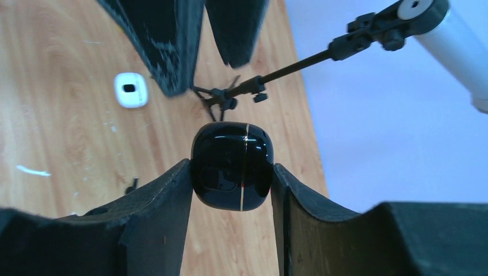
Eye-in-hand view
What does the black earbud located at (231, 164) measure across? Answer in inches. 1.7 inches.
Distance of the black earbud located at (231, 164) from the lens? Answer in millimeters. 124 millimeters.
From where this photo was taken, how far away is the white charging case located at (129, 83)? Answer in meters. 0.367 meters.
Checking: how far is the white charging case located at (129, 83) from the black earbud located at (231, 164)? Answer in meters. 0.306 meters.
